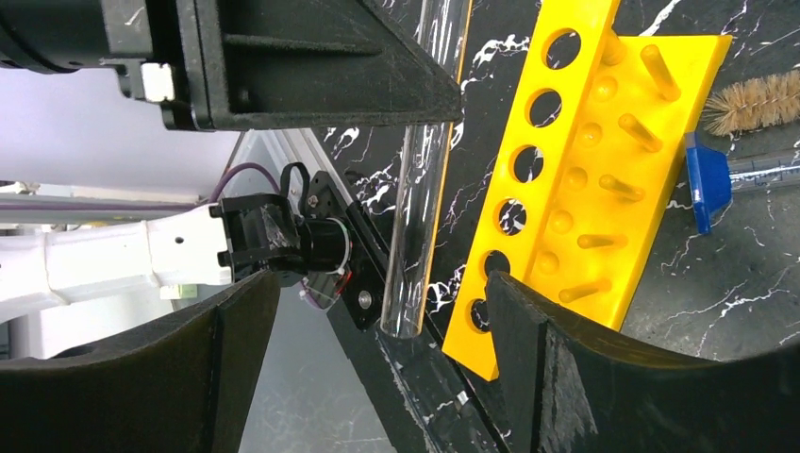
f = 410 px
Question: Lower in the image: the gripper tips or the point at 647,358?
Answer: the point at 647,358

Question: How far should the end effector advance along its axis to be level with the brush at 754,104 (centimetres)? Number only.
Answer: 10.8

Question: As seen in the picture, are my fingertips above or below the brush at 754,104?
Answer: below

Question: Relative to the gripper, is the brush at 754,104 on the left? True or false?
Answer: false

